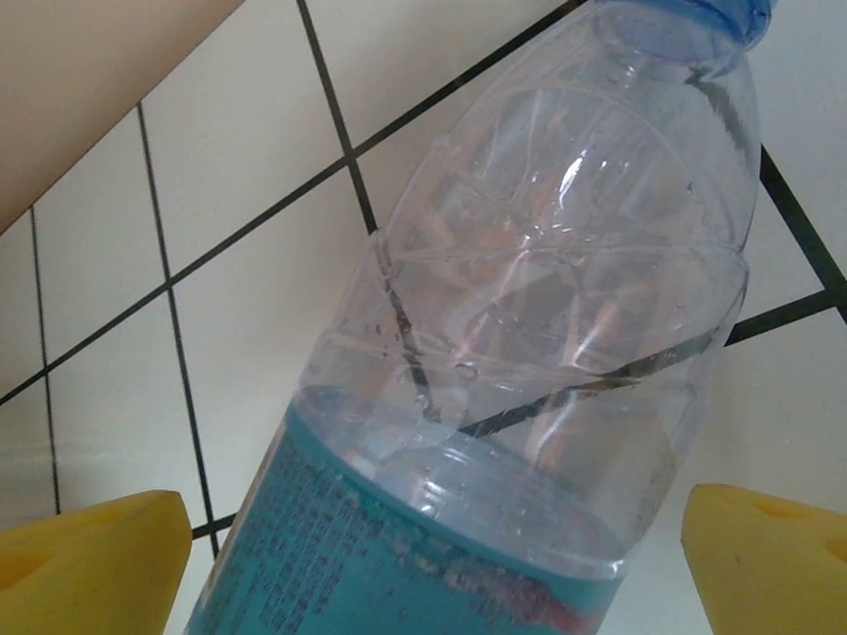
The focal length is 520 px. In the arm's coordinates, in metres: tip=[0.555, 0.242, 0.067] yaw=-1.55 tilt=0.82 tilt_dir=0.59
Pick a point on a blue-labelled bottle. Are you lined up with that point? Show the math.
Blue-labelled bottle: pixel (530, 331)
Spot straight below the gripper: (434, 515)
Offset right in the image ~ 0.006 m
Offset up in the image ~ 0.039 m
Image right, in the arm's axes = (cos(yaw), sin(yaw)) = (cos(-1.55), sin(-1.55)) = (0.021, -1.000)
Image up, in the arm's axes = (-sin(yaw), cos(yaw)) = (1.000, 0.021)
Move = offset right * image right + offset up * image up = 0.006 * (0.021, -1.000) + 0.039 * (1.000, 0.021) = (0.039, -0.005) m
Target = tip + move = (0.555, 0.242) + (0.039, -0.005) = (0.594, 0.237) m
Distance to move = sqrt(0.039**2 + (-0.005)**2) = 0.039 m
Lined up (within 0.02 m)? 0.039 >= 0.02, so no
